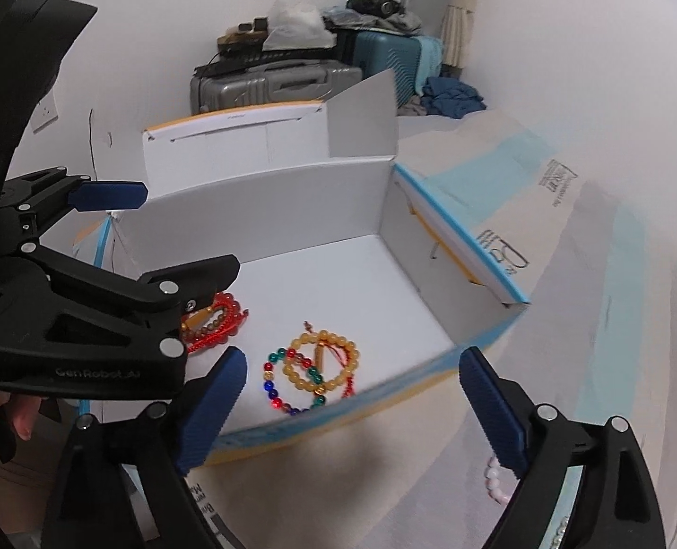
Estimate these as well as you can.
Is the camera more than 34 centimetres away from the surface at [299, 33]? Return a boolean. True
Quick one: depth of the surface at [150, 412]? Estimated at 6.4 centimetres.
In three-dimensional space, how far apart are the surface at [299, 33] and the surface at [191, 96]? Around 34.6 centimetres.
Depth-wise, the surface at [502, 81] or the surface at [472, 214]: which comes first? The surface at [472, 214] is the nearer one.
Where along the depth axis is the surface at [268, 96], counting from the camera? Somewhere near 56.8 centimetres.
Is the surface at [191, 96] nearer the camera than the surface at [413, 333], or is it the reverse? That's the surface at [413, 333].
